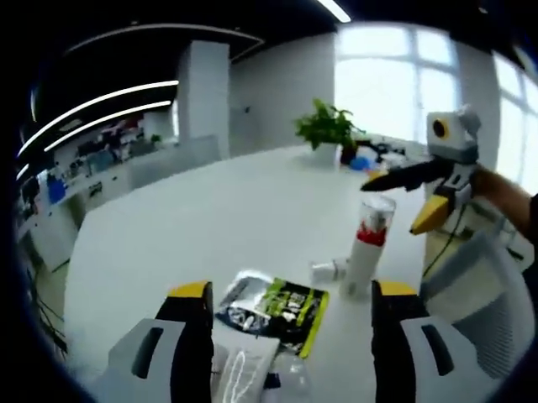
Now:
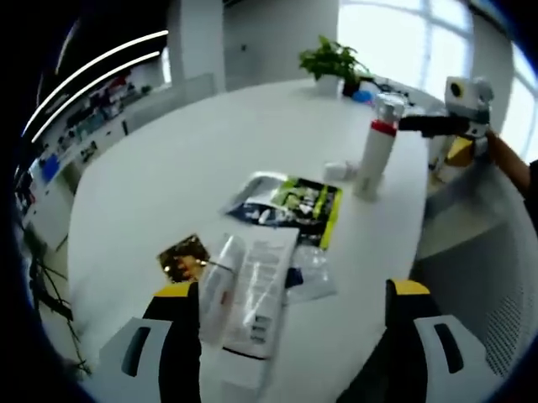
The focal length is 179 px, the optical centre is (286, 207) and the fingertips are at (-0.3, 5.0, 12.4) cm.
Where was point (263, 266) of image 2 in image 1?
[241, 372]
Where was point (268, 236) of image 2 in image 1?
[249, 344]
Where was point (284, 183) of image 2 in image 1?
[270, 286]
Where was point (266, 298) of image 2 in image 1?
[242, 398]
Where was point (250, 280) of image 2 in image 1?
[230, 383]
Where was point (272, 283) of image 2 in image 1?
[249, 388]
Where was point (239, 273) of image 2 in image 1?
[221, 374]
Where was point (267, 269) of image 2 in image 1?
[245, 376]
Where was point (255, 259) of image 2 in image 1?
[236, 364]
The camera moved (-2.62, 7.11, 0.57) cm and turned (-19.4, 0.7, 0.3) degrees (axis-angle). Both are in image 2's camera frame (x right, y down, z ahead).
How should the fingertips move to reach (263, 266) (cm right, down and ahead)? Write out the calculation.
Same point in image 1: (241, 372)
Lens distortion: too large to triangulate
Depth by eye ≈ 17.6 cm
Right of the camera ≈ -2.4 cm
Down from the camera ≈ 6.1 cm
From the fingertips = (right, down, depth) - fingertips = (-2.4, 6.1, 17.6) - (-0.3, 5.0, 12.4) = (-2.1, 1.1, 5.2) cm
Would the fingertips close on that exact spot? no
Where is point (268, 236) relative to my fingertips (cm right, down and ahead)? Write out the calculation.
Same point in image 1: (249, 344)
Lens distortion: too large to triangulate
Depth by eye ≈ 21.0 cm
Right of the camera = (x - centre x) · depth / focal length = (268 - 286) · 21.0 / 179 = -2.1 cm
Down from the camera = (y - centre y) · depth / focal length = (236 - 207) · 21.0 / 179 = 3.4 cm
From the fingertips = (right, down, depth) - fingertips = (-2.1, 3.4, 21.0) - (-0.3, 5.0, 12.4) = (-1.8, -1.6, 8.6) cm
Would the fingertips close on that exact spot? no
